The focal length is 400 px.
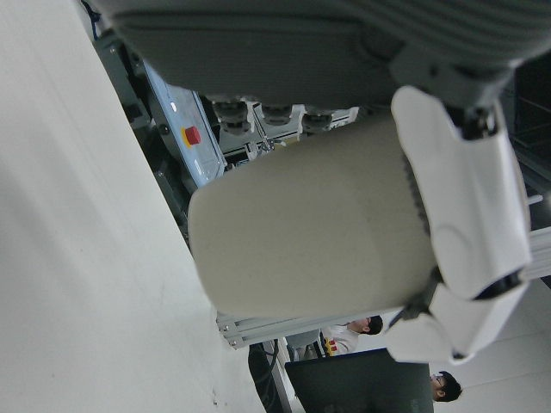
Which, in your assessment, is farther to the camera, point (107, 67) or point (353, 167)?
point (107, 67)

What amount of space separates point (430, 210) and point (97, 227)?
0.330 metres

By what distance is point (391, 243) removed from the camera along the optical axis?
0.336ft

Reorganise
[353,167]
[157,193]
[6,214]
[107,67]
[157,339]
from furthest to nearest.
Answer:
[107,67] → [157,193] → [157,339] → [6,214] → [353,167]

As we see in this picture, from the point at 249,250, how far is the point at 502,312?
0.216 feet

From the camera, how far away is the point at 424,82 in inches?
2.82

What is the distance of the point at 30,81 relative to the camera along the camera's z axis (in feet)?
1.029

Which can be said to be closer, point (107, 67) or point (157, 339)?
point (157, 339)

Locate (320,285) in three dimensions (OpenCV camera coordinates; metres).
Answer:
(0.012, 0.022, 0.111)

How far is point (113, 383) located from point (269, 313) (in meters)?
0.252

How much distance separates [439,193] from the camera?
7.9 centimetres

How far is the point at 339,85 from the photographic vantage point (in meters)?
0.086

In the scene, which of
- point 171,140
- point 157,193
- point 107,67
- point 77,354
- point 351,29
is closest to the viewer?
point 351,29

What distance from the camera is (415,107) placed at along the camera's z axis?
0.249ft

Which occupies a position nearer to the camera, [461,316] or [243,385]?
[461,316]

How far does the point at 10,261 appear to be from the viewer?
0.248m

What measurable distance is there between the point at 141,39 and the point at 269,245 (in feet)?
0.205

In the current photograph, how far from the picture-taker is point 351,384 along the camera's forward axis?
0.937m

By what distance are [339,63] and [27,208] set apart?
27.1 centimetres

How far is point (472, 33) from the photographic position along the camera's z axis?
0.191 ft

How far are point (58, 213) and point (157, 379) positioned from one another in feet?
0.606

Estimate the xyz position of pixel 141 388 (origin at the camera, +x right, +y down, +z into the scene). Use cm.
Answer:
(-12.0, 16.3, 35.3)

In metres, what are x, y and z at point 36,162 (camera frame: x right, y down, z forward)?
(-0.179, -0.032, 0.296)
